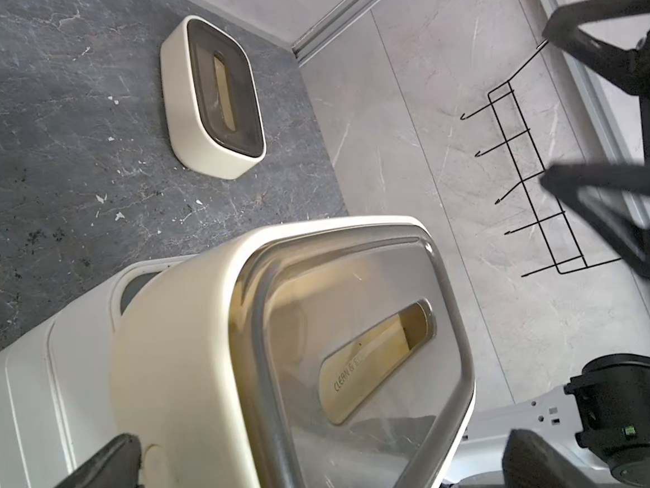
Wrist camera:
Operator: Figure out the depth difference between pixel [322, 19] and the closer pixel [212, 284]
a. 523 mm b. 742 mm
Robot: b
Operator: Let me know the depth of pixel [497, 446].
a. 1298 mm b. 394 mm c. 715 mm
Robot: b
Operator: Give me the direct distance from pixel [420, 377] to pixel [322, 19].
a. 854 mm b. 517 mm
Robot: a
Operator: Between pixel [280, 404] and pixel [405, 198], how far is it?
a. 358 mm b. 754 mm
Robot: b
